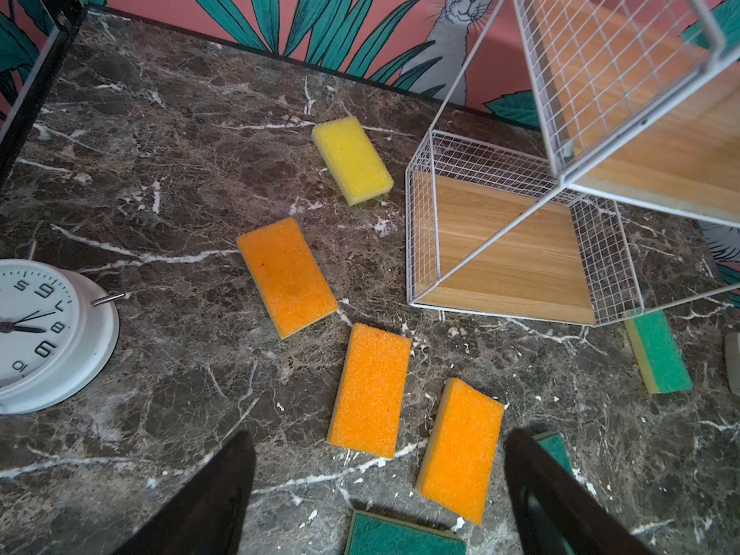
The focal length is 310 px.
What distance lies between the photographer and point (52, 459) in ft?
0.873

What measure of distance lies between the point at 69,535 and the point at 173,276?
0.209 meters

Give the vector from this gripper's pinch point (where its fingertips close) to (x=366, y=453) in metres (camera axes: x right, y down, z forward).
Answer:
(-0.006, 0.124, 0.233)

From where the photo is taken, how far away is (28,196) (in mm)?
323

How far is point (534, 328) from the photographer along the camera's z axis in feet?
1.440

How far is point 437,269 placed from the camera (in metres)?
0.324

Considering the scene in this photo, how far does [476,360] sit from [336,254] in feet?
0.718

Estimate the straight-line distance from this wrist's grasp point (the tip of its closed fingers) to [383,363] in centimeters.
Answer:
25.1

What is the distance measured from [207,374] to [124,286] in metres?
0.119

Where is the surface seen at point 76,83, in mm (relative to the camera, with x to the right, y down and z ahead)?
(-347, -216, 373)

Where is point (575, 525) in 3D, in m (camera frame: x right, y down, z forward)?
(0.042, 0.047, 0.063)

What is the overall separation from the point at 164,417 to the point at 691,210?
446 millimetres

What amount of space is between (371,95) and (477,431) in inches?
18.72

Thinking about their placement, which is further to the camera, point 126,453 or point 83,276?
point 83,276

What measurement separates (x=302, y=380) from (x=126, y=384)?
158mm

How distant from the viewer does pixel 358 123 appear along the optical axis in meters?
0.442

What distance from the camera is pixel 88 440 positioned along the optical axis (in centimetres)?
27.6

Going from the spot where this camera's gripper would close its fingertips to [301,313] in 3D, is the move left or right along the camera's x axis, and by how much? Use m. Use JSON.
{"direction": "left", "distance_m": 0.076}

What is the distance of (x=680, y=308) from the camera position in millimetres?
537

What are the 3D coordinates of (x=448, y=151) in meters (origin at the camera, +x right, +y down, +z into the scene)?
(0.129, -0.194, 0.502)

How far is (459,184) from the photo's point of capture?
0.473 meters

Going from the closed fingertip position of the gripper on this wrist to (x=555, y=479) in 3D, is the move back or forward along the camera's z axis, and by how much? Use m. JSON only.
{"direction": "back", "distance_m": 0.025}

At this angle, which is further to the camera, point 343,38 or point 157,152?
point 343,38

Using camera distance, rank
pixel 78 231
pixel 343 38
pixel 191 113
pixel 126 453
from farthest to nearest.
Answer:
pixel 343 38 > pixel 191 113 > pixel 78 231 > pixel 126 453

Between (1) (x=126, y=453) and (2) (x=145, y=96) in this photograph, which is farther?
(2) (x=145, y=96)

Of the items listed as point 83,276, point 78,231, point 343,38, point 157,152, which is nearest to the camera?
point 83,276

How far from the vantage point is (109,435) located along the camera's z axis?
0.921 ft
